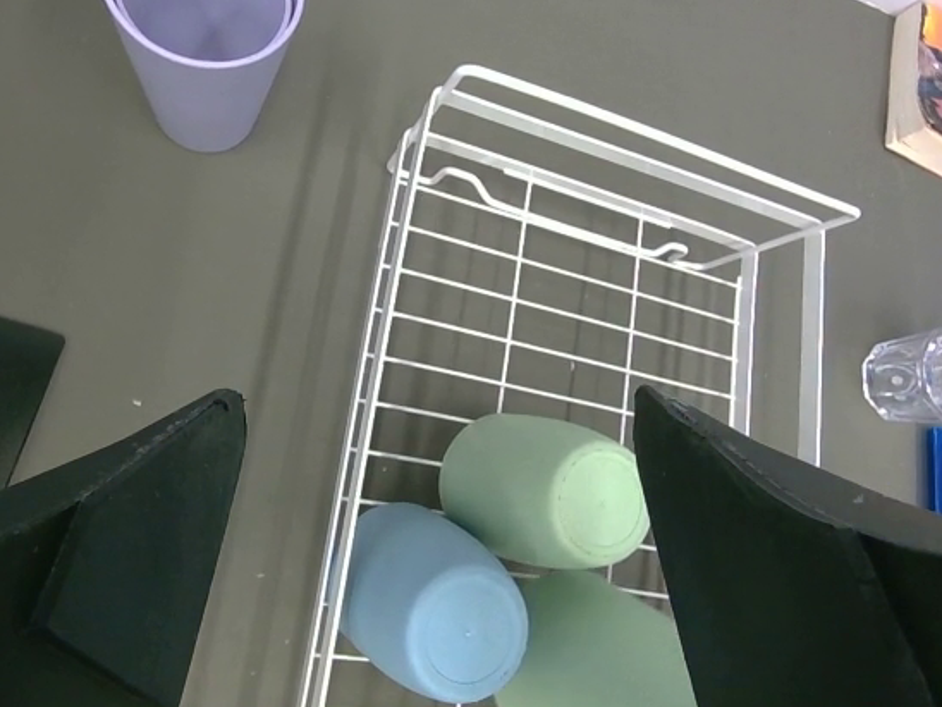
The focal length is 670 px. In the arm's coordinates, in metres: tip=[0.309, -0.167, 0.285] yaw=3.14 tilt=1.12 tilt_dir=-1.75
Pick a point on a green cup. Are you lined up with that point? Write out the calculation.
Green cup: at (544, 489)
Spot straight below the gripper: (283, 444)
Gap right in the image ≈ 0.090 m
Gap up in the image ≈ -0.023 m
Image right, in the arm's axes = (cos(yaw), sin(yaw)) = (cos(3.14), sin(3.14)) = (-1.000, 0.002)
Image up, in the arm's axes = (-sin(yaw), cos(yaw)) = (-0.002, -1.000)
Move = gap right × image right + gap up × image up = 0.090 × (-1.000, 0.002) + (-0.023) × (-0.002, -1.000) = (-0.090, 0.023) m
Goal = tip + move = (0.309, -0.167) + (-0.090, 0.023) = (0.219, -0.144) m
Length of the move = √((-0.090)² + 0.023²) = 0.093 m
Lined up (within 0.02 m)? 0.093 ≥ 0.02, so no
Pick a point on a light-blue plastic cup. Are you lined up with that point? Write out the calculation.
Light-blue plastic cup: at (432, 608)
Spot straight below the gripper: (283, 444)
Gap right in the image ≈ 0.041 m
Gap up in the image ≈ -0.067 m
Image right, in the arm's axes = (cos(yaw), sin(yaw)) = (cos(3.14), sin(3.14)) = (-1.000, 0.002)
Image up, in the arm's axes = (-sin(yaw), cos(yaw)) = (-0.002, -1.000)
Move = gap right × image right + gap up × image up = 0.041 × (-1.000, 0.002) + (-0.067) × (-0.002, -1.000) = (-0.041, 0.067) m
Goal = tip + move = (0.309, -0.167) + (-0.041, 0.067) = (0.268, -0.100) m
Length of the move = √((-0.041)² + 0.067²) = 0.079 m
Lined up (within 0.02 m)? 0.079 ≥ 0.02, so no
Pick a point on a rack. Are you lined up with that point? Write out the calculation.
Rack: at (569, 255)
Spot straight below the gripper: (283, 444)
Gap right in the image ≈ 0.192 m
Gap up in the image ≈ 0.133 m
Image right, in the arm's axes = (cos(yaw), sin(yaw)) = (cos(3.14), sin(3.14)) = (-1.000, 0.002)
Image up, in the arm's axes = (-sin(yaw), cos(yaw)) = (-0.002, -1.000)
Move = gap right × image right + gap up × image up = 0.192 × (-1.000, 0.002) + 0.133 × (-0.002, -1.000) = (-0.192, -0.133) m
Goal = tip + move = (0.309, -0.167) + (-0.192, -0.133) = (0.117, -0.300) m
Length of the move = √((-0.192)² + (-0.133)²) = 0.234 m
Lined up (within 0.02 m)? 0.234 ≥ 0.02, so no
